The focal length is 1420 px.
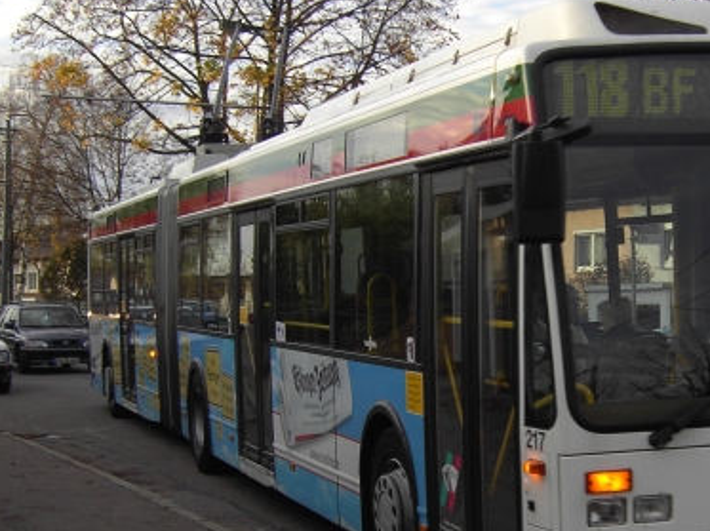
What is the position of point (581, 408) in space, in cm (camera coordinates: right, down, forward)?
(95, 60, 589)

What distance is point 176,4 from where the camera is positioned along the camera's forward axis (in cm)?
3887

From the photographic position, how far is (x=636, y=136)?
6187 millimetres

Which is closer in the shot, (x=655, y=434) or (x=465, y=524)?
(x=655, y=434)

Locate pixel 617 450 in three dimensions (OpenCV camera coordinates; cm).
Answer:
(110, 77, 587)

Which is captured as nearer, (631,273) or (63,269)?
(631,273)

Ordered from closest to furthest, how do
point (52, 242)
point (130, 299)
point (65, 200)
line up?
point (130, 299) → point (65, 200) → point (52, 242)

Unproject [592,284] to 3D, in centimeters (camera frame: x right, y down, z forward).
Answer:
(101, 8, 600)

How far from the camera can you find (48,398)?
26097mm

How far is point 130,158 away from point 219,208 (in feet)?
146

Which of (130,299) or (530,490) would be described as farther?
(130,299)

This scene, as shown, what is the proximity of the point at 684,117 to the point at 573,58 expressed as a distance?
0.56 meters

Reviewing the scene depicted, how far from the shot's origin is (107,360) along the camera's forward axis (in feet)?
69.2

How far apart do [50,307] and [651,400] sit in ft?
102

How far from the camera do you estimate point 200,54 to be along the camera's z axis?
130 feet

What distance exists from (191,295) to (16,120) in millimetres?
61561

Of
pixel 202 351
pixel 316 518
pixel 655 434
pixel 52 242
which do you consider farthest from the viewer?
pixel 52 242

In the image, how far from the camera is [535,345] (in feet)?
19.9

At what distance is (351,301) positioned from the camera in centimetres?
902

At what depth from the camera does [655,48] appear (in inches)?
248

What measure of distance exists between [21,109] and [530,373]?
2581 inches

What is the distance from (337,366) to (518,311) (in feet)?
10.3

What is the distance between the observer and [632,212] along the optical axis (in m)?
6.04
